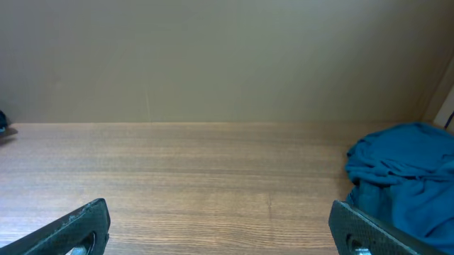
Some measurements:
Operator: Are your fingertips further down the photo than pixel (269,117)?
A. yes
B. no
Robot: A.
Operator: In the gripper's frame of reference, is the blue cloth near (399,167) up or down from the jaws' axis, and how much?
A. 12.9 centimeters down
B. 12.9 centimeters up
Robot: A.
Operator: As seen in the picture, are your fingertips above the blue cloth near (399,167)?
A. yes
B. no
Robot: B.
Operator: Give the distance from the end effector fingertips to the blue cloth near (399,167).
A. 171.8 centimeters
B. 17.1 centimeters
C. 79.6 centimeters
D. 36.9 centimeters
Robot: D.
